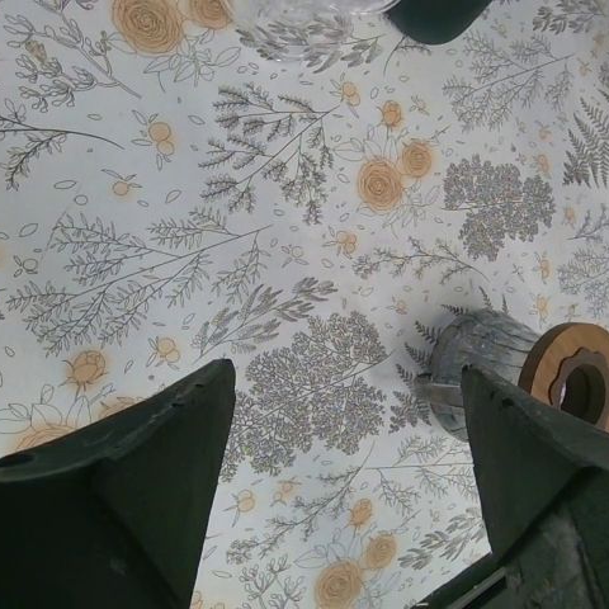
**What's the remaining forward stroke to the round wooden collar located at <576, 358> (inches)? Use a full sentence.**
Moving straight along its axis, the tool tip reaches the level of the round wooden collar located at <576, 358> after 4.1 inches.

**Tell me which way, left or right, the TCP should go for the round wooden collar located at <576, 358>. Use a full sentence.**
To grasp the round wooden collar located at <576, 358>, the jaws have to slide right.

